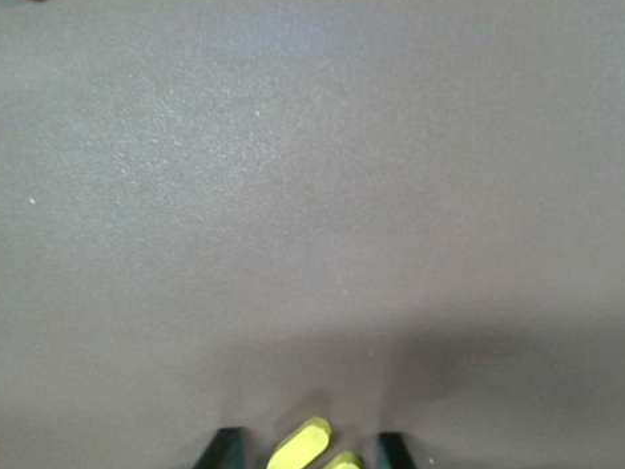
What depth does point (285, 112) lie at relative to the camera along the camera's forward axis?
0.513 ft

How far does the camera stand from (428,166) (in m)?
0.152

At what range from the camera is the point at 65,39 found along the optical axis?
163mm

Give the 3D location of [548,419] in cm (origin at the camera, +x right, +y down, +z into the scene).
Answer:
(7.1, 5.5, 14.6)

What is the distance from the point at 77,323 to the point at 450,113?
0.425ft

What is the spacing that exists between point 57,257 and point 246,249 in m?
0.059

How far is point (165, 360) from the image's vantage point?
0.159 m

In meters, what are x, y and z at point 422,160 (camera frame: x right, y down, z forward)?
(0.032, -0.022, 0.152)

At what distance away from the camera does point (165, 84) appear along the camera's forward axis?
0.160 meters

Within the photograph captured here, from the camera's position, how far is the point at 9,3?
0.542ft

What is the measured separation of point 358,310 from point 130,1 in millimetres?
114

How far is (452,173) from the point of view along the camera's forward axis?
151 mm

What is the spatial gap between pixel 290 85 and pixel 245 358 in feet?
0.272

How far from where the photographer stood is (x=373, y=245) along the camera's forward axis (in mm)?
153

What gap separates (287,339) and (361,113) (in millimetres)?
71

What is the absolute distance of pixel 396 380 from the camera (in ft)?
0.496

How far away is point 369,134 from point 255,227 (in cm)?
4.4

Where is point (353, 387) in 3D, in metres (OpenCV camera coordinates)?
(0.012, 0.046, 0.153)
